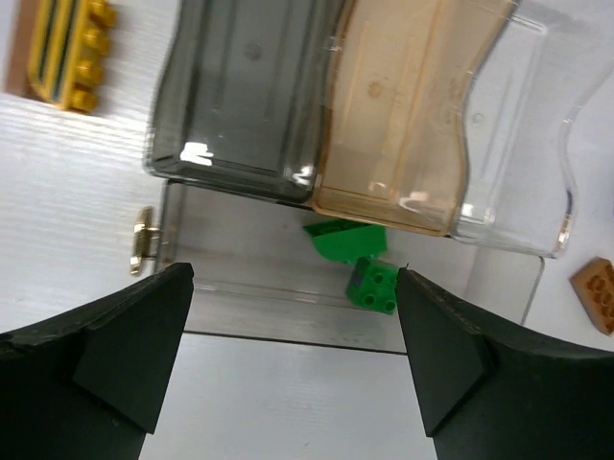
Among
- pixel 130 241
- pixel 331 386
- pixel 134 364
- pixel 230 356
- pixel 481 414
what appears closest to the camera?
pixel 481 414

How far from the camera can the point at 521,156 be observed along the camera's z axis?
0.281 m

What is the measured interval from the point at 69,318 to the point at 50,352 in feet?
0.074

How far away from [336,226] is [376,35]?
0.126 metres

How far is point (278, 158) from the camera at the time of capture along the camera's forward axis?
24.5 cm

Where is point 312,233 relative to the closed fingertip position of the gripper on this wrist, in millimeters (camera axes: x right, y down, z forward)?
(10, -17, 99)

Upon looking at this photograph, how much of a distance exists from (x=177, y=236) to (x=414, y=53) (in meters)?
0.198

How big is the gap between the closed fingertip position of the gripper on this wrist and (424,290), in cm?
5.4

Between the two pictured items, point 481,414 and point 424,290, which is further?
point 424,290

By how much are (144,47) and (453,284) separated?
267mm

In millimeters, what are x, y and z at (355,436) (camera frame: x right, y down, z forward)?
(40, 166, 306)

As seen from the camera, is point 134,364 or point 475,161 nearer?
point 134,364

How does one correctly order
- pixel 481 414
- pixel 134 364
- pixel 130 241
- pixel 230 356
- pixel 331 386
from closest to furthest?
pixel 481 414 → pixel 134 364 → pixel 130 241 → pixel 230 356 → pixel 331 386

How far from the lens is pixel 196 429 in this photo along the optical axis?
27.7 cm

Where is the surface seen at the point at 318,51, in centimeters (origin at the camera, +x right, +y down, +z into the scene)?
(0.8, -11.4, 23.5)

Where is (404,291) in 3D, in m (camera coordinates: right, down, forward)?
(0.036, 0.021, 0.138)

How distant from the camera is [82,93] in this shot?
0.194 meters

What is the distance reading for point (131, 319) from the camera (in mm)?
100

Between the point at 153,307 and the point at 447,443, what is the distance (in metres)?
0.090

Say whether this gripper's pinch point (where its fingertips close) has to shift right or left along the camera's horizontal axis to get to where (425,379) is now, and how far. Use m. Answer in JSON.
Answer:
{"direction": "right", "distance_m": 0.042}

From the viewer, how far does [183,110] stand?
228 millimetres

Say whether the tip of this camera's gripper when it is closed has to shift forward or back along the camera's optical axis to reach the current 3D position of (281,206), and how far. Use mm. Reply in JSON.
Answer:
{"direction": "forward", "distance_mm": 104}

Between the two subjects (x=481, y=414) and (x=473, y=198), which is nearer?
(x=481, y=414)

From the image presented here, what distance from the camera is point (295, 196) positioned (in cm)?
18.8

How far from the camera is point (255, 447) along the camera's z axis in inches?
11.42

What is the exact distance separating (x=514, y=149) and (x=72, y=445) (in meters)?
0.305

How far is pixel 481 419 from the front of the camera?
0.253 ft
